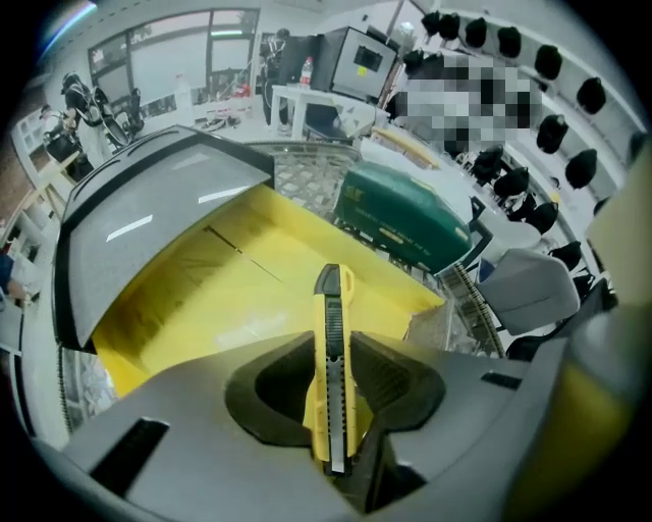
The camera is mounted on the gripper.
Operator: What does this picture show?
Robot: A fisheye view of a cluttered room shows a gripper with a yellow utility knife in front of an open yellow container, a green object beside it, and rows of dark items on shelves to the right.
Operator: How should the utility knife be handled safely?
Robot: Hold the handle, avoid the blade.
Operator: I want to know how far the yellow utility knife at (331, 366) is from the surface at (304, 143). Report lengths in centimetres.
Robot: 42.7 centimeters
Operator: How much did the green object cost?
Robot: Can't tell from the photo.
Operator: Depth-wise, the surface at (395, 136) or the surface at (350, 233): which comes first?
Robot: the surface at (350, 233)
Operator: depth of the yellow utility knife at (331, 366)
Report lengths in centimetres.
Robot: 8.7 centimeters
